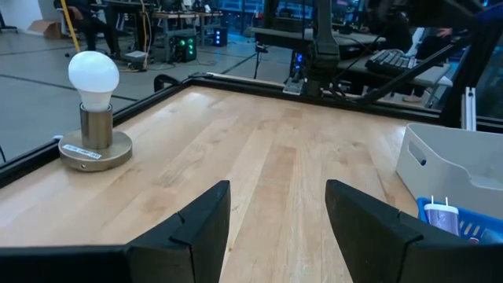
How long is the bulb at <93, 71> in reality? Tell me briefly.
7.9cm or so.

